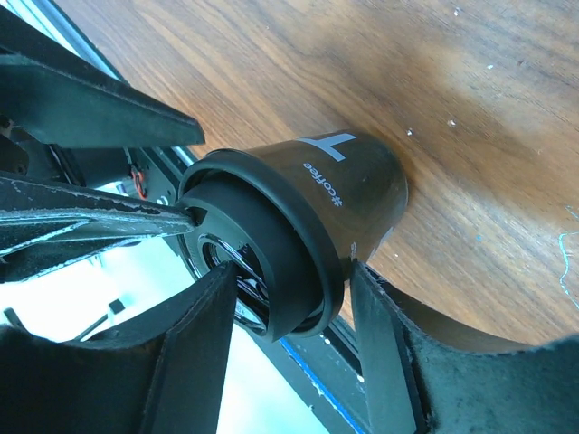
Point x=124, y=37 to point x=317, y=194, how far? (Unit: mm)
~308 mm

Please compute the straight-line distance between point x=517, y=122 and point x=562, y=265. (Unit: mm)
~70 mm

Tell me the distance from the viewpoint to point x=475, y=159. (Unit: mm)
~169 mm

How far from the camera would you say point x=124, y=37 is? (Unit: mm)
~332 mm

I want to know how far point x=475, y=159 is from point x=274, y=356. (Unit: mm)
~300 mm

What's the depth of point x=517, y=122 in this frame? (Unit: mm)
~151 mm

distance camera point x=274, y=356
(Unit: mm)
~386 mm

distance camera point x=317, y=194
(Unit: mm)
~135 mm

